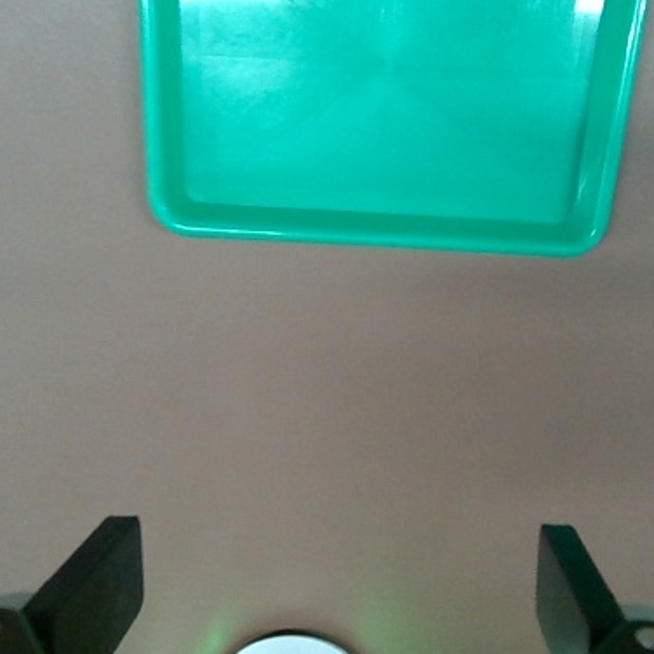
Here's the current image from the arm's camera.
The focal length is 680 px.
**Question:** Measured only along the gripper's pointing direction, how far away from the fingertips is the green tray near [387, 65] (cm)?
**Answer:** 33.3 centimetres

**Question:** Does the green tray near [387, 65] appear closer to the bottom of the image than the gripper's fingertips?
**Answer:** no

